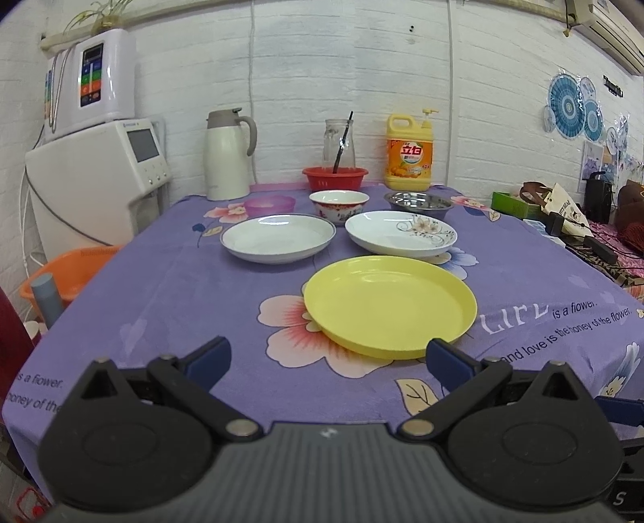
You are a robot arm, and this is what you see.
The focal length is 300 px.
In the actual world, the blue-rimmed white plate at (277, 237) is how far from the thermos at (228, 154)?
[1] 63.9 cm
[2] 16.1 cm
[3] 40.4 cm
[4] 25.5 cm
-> 3
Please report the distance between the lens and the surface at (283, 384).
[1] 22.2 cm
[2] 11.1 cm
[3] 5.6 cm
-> 1
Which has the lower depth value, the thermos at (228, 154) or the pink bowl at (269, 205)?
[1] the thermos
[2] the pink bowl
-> 2
